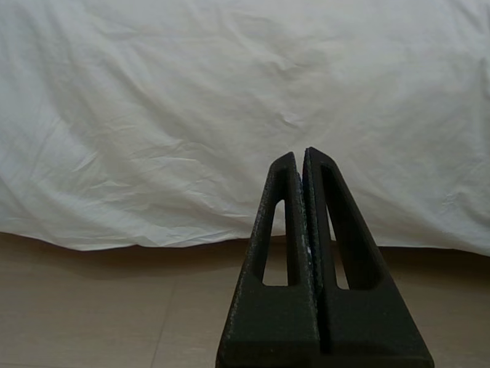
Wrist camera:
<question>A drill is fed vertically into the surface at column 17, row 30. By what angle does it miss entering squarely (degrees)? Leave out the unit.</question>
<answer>57</answer>
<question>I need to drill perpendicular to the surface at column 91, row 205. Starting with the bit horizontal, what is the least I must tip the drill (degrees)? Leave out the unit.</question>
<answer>25</answer>
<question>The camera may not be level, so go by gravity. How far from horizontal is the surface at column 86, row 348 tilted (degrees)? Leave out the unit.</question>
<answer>0</answer>
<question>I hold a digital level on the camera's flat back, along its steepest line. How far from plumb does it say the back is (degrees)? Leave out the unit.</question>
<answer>42</answer>
